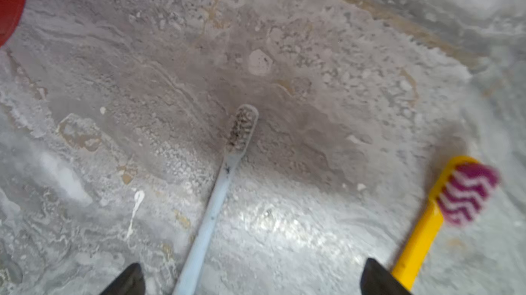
- how far is the yellow toothbrush off the gripper line vertically in the hand cam
- Move 0.02 meters up.
- which way to nudge the arm for the yellow toothbrush, left or right
- Right.
